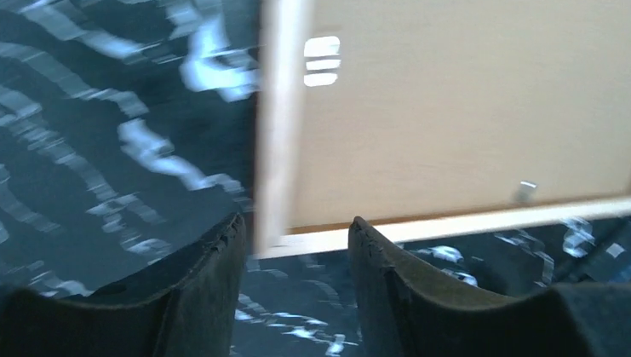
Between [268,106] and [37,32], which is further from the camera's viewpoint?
[268,106]

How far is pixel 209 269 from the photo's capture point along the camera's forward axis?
0.303 ft

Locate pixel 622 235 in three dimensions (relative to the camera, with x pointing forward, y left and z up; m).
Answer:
(0.388, -0.316, -0.059)

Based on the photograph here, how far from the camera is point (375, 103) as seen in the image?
0.714 ft

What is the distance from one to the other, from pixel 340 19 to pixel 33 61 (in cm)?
14.2

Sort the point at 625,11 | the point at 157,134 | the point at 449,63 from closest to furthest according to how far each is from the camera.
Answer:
1. the point at 157,134
2. the point at 449,63
3. the point at 625,11

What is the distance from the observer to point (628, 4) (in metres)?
0.246

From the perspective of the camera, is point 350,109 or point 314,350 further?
point 314,350

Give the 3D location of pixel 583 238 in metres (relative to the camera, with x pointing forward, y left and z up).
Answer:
(0.364, -0.260, -0.059)

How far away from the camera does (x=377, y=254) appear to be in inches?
3.93

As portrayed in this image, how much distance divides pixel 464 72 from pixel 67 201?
0.235m

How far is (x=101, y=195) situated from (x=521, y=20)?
25.9cm

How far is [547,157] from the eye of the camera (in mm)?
279

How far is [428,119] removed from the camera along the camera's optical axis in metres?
0.235

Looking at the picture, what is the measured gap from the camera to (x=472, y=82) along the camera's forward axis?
23.4cm

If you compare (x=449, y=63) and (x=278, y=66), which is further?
(x=449, y=63)

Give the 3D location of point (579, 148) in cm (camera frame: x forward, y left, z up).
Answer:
(28.6, -20.1, 2.3)

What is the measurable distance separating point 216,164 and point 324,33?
0.293 feet

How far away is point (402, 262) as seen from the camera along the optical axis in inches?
3.72

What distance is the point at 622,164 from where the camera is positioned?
312mm

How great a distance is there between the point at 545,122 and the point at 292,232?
194mm

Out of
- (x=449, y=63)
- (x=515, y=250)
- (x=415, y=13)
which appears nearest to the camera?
(x=415, y=13)
